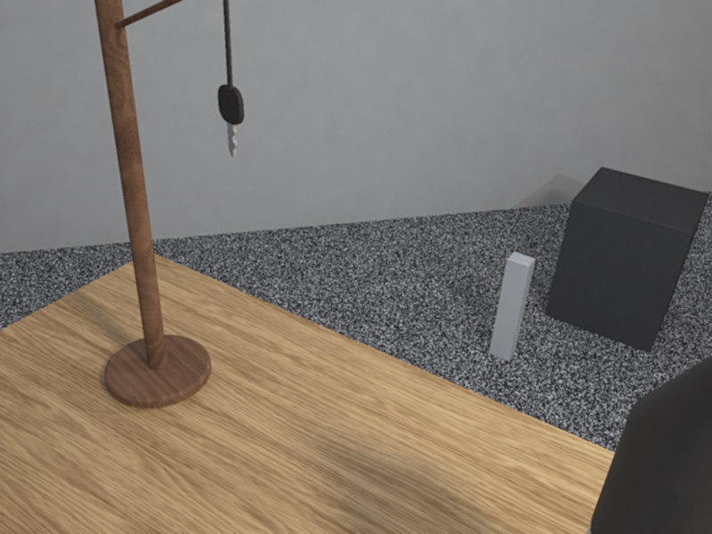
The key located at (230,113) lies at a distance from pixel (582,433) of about 1.7 metres.
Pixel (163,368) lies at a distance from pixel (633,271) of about 1.8 metres.
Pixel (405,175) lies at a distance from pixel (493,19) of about 0.7 metres.
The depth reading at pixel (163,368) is 0.7 metres.
